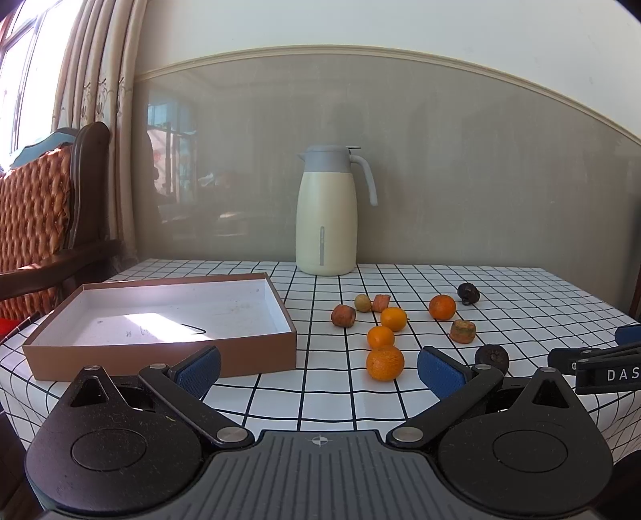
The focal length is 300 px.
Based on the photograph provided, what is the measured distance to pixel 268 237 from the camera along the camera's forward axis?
744mm

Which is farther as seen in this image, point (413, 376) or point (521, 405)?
point (413, 376)

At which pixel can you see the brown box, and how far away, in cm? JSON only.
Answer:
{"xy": [160, 352], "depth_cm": 25.7}

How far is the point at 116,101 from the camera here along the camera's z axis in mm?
592

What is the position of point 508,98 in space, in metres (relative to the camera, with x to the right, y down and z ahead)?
(0.526, -0.500, 0.606)

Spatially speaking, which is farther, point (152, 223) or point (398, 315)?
point (152, 223)

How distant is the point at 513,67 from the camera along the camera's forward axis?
1.901 feet

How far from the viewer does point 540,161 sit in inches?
25.61

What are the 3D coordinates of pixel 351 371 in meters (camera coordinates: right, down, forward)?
(0.034, 0.101, 0.309)

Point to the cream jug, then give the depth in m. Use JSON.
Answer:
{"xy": [327, 212], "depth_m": 0.586}

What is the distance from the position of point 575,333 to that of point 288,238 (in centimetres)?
66.0

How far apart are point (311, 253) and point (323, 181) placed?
0.147 meters

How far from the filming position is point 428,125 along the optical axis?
25.58 inches

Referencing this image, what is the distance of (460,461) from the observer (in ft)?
0.158

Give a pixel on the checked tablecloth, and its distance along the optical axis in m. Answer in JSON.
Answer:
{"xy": [329, 404], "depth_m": 0.257}

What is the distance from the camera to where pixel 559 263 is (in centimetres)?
72.9

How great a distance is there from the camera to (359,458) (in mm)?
54

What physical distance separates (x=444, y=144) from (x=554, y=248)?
1.581 ft

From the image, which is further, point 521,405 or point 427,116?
point 427,116

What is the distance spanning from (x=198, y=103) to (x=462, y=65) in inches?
28.23
